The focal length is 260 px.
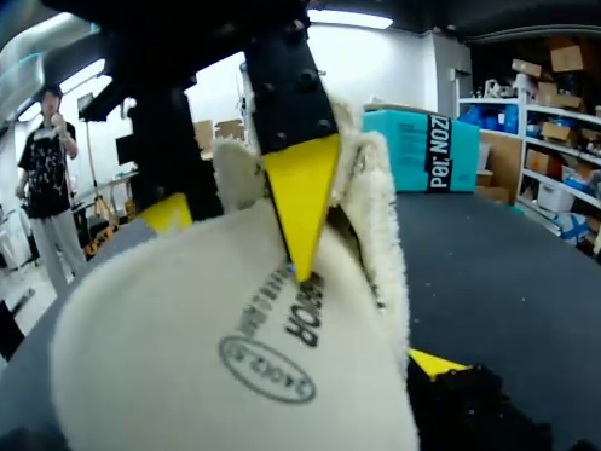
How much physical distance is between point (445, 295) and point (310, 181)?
5.76 inches

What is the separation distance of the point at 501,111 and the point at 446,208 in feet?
10.448

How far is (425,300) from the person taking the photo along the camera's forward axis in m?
0.152

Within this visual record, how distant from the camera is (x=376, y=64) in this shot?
3.066m

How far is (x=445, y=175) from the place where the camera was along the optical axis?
16.59 inches

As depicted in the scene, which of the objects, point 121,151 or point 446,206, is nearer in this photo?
point 446,206

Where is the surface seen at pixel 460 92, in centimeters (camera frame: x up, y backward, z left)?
(221.2, -303.1, -244.0)

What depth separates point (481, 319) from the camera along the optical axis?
0.125 meters

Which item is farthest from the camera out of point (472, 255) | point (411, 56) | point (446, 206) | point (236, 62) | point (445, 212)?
point (411, 56)

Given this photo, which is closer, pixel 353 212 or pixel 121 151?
pixel 353 212

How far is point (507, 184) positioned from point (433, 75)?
250.3cm

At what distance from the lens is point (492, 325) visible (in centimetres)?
11.8

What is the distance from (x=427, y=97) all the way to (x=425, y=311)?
427.7cm

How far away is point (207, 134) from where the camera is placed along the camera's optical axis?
173.9cm

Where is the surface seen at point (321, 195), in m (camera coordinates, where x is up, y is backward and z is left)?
(0.008, -0.066, -0.005)

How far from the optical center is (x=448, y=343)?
4.47 inches

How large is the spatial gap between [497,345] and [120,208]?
3.979 meters

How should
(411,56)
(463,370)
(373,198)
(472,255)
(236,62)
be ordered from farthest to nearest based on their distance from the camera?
1. (411,56)
2. (236,62)
3. (472,255)
4. (373,198)
5. (463,370)

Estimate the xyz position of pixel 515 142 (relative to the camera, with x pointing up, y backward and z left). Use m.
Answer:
(0.821, -1.548, -1.857)

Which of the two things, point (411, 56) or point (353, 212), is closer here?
point (353, 212)

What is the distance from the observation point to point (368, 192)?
100 mm

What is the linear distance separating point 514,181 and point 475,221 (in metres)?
2.036

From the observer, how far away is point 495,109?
7.401ft
